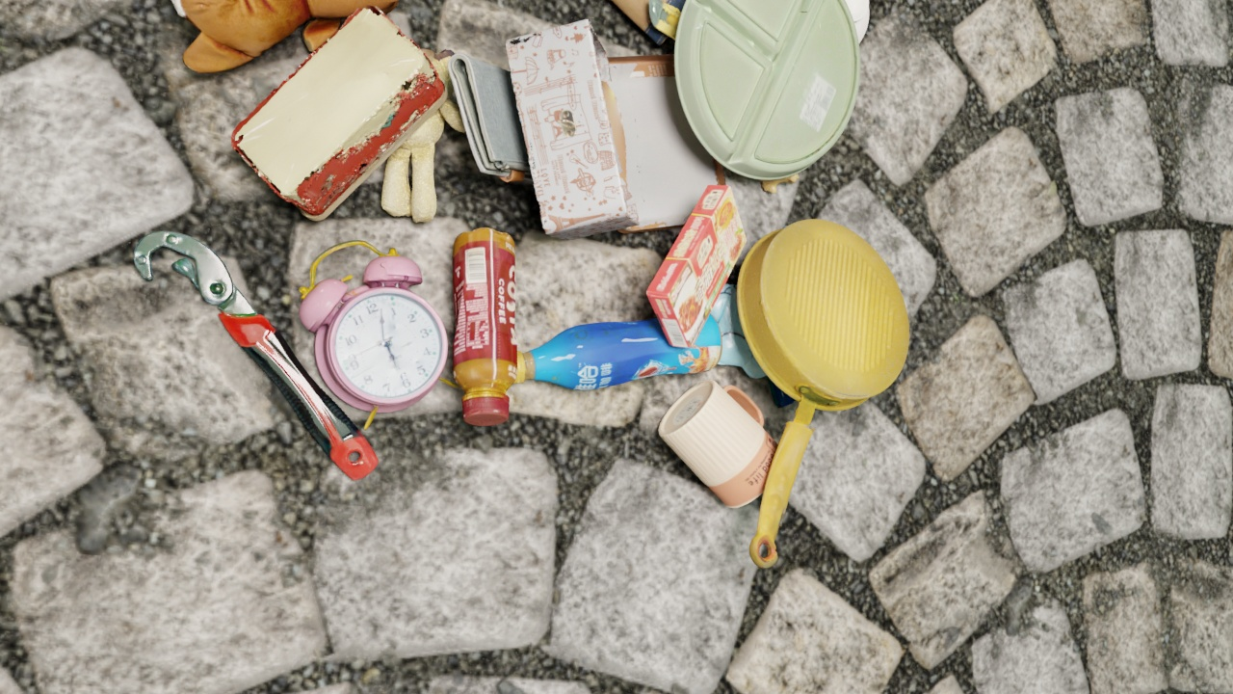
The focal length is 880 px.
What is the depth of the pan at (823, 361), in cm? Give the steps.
Endpoints: (760, 240), (775, 562)
Actual size ≈ 32.0 cm
Size in pixels = √((775 − 760)² + (562 − 240)²) = 322 px
Depth = focal length × actual size / size in pixels = 880 × 32.0 / 322 = 87.5 cm
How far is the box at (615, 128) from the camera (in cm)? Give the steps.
Endpoints: (585, 19), (629, 232)
Actual size ≈ 21.1 cm
Size in pixels = √((629 − 585)² + (232 − 19)²) = 217 px
Depth = focal length × actual size / size in pixels = 880 × 21.1 / 217 = 85.6 cm
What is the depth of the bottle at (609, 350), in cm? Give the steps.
Endpoints: (524, 363), (720, 343)
Actual size ≈ 19.3 cm
Size in pixels = √((720 − 524)² + (363 − 343)²) = 197 px
Depth = focal length × actual size / size in pixels = 880 × 19.3 / 197 = 86.2 cm
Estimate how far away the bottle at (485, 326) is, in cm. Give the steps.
Endpoints: (485, 227), (483, 426)
Actual size ≈ 17.9 cm
Size in pixels = √((485 − 483)² + (426 − 227)²) = 199 px
Depth = focal length × actual size / size in pixels = 880 × 17.9 / 199 = 79.2 cm
